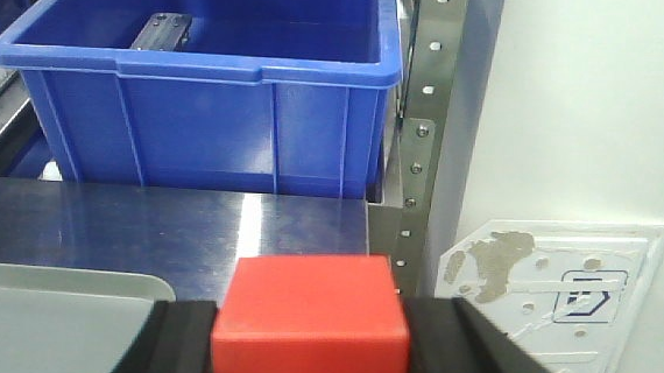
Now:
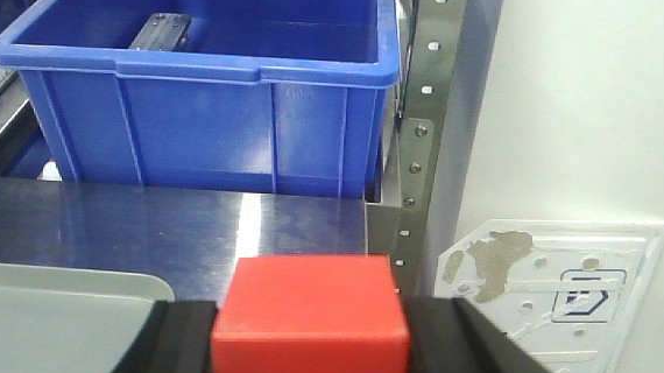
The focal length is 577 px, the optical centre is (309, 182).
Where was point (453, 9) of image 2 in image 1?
[455, 10]
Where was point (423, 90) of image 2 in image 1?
[424, 90]
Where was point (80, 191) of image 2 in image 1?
[81, 191]
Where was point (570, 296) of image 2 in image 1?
[571, 297]
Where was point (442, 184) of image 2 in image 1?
[443, 185]
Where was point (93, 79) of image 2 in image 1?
[94, 79]
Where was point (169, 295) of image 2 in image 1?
[170, 295]
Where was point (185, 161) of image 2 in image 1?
[186, 161]
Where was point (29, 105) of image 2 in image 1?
[30, 105]
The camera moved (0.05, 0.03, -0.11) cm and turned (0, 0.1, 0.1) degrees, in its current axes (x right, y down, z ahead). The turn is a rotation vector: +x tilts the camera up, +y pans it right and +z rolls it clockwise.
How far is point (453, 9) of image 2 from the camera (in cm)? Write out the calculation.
Match in image 1: (455, 10)
Lens distortion: small
Without the rotation = (455, 10) rotated by (0, -0.1, -0.1) degrees = (454, 10)
Disparity in x = 454 - 453 = 1 px, too small to triangulate
Depth by eye ~ 61.6 cm
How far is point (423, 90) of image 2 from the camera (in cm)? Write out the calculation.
Match in image 1: (424, 90)
Lens distortion: small
Without the rotation = (424, 90) rotated by (0, -0.1, -0.1) degrees = (423, 90)
Disparity in x = 423 - 423 = 0 px, too small to triangulate
Depth by eye ~ 66.2 cm
